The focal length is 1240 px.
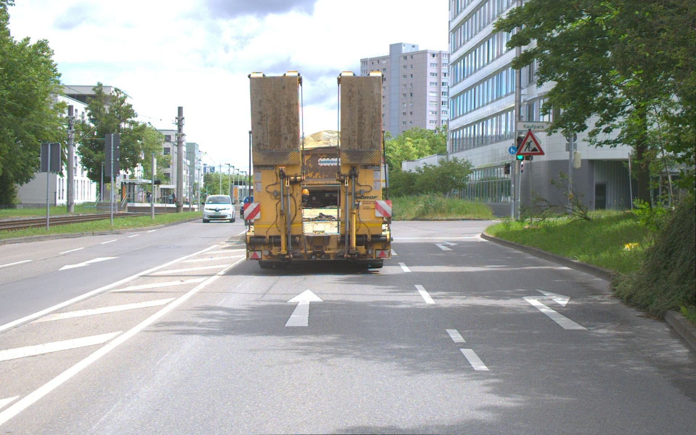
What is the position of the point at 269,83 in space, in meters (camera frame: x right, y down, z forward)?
(-1.28, -2.16, 20.85)

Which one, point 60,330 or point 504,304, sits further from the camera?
point 504,304

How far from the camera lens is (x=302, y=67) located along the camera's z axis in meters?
20.9

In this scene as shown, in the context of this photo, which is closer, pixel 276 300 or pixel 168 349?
pixel 168 349

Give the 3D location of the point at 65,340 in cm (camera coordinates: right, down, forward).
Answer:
(-271, 123, 1204)

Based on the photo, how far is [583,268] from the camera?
21731mm

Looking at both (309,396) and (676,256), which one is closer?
(309,396)

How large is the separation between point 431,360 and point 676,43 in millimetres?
4635

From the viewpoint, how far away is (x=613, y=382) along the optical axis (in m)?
9.92

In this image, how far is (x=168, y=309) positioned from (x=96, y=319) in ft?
4.21

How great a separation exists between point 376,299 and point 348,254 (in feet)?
16.0

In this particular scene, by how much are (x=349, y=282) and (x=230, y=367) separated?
28.1ft

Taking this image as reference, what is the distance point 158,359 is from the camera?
10.7 meters

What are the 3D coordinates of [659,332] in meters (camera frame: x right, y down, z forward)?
(3.31, 1.26, 13.09)

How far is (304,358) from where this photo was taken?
1089 cm

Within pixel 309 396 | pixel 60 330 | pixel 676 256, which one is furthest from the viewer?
pixel 676 256

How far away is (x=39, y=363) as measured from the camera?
34.4ft

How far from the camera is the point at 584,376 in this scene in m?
10.2

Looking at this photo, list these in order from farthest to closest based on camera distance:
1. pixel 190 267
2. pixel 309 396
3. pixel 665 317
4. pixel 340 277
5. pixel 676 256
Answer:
pixel 190 267
pixel 340 277
pixel 676 256
pixel 665 317
pixel 309 396

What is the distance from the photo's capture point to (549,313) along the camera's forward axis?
14801mm

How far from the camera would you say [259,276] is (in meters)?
20.4

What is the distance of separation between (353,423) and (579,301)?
29.1ft

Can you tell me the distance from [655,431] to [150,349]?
16.6 ft
